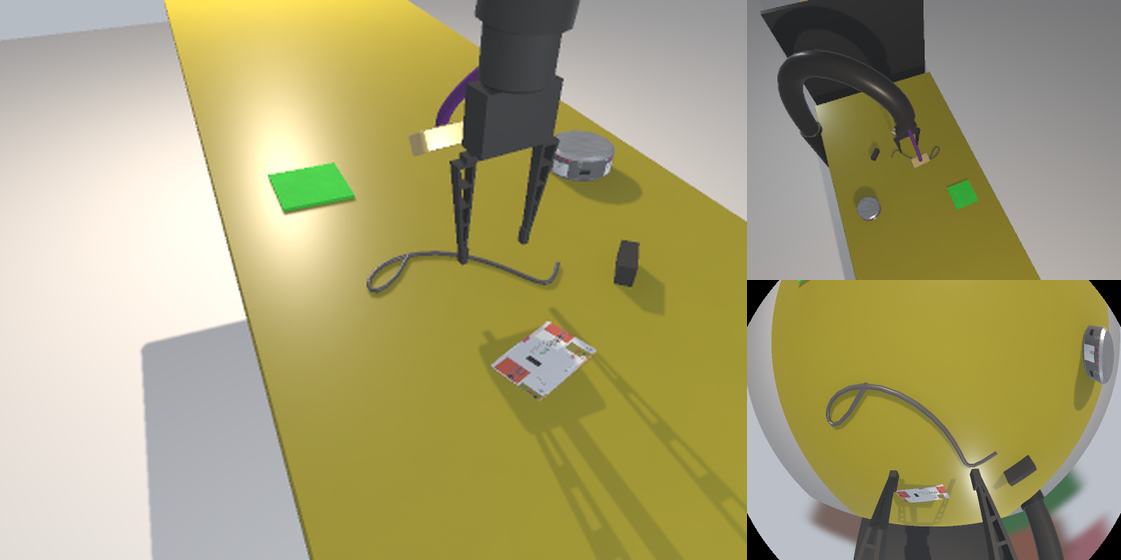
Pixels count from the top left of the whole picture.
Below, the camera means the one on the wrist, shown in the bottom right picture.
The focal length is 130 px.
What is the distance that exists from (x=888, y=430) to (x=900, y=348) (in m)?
0.079

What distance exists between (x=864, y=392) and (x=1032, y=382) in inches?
6.44

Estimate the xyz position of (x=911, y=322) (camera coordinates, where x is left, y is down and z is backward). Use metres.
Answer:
(0.017, -0.073, -0.077)

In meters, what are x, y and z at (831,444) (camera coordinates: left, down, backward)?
(0.141, 0.034, -0.138)

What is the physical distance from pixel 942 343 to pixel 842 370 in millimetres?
90

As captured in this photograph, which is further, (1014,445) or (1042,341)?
(1014,445)

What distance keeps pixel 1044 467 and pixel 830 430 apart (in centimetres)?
37.0

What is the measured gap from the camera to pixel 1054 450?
162mm

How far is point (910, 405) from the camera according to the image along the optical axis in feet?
0.372

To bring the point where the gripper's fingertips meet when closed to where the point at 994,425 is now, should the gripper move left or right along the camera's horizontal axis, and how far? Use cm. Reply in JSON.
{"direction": "right", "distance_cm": 6.4}

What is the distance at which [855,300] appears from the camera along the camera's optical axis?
0.060 metres

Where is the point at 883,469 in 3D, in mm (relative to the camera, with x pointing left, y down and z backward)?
(68, 67, -160)

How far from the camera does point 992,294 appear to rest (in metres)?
0.062

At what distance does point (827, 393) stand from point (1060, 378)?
0.861 ft

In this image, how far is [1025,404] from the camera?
0.376ft

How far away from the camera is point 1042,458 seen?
0.550 ft

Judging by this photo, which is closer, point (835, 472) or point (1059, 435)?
point (1059, 435)

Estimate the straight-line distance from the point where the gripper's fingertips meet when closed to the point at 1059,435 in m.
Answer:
0.209

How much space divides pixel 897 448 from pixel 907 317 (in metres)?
0.129

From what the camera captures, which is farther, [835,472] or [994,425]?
[835,472]

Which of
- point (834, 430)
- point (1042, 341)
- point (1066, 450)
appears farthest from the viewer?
point (1066, 450)

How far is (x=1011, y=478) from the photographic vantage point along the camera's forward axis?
0.511 feet

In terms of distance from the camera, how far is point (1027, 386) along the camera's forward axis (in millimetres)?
104

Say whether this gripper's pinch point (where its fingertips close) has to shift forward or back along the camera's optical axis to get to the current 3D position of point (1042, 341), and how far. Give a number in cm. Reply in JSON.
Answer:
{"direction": "back", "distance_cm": 3.1}

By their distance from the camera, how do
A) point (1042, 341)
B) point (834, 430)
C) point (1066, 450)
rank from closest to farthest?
point (1042, 341), point (834, 430), point (1066, 450)

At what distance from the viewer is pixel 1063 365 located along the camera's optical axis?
87 millimetres

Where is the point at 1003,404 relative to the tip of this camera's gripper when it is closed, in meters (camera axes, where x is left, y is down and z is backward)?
(-0.067, -0.063, -0.005)
